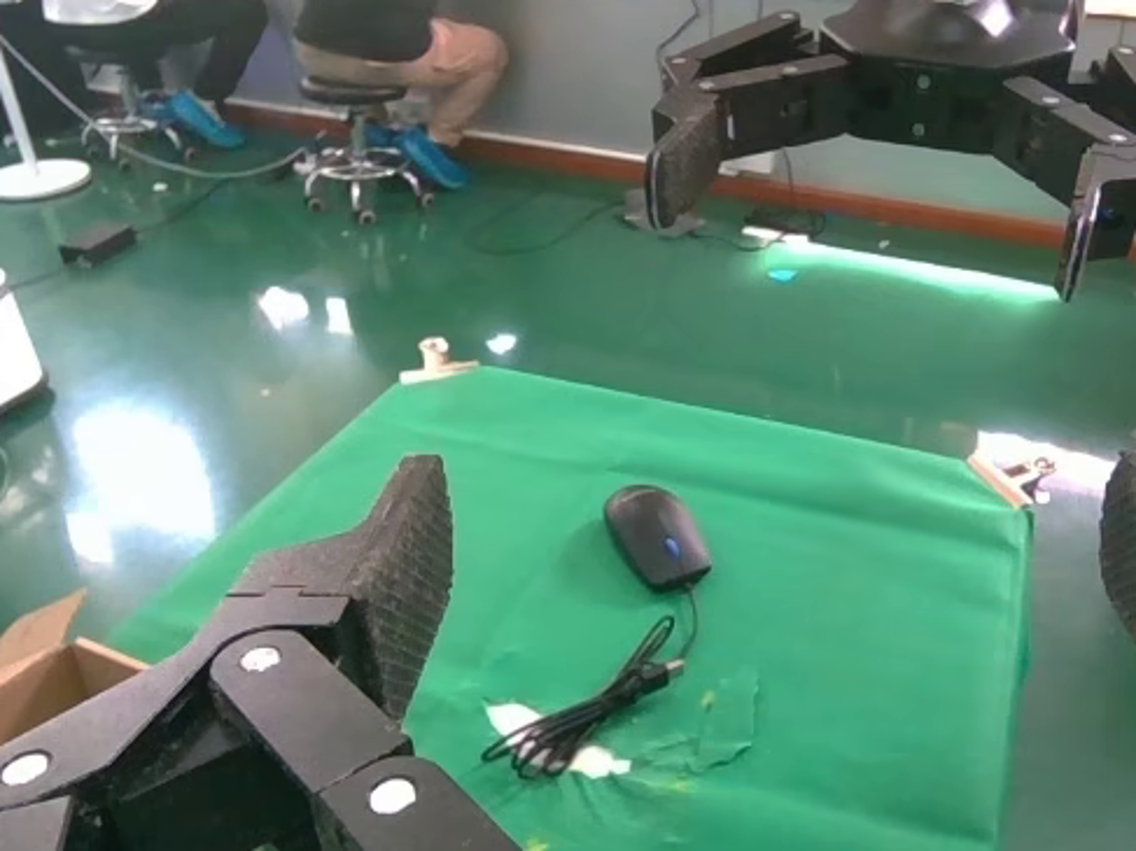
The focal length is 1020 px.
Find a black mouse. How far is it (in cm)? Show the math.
Pixel: (654, 532)
Edge pixels: (621, 554), (690, 519)
Span in pixels = √((690 − 621)² + (554 − 519)²) = 77 px
Physical span ≈ 5.8 cm
Distance = focal length × physical span ÷ span in pixels = 1020 × 5.8 ÷ 77 = 76.8 cm
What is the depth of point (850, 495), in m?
0.838
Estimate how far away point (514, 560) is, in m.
0.756
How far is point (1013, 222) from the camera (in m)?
3.116
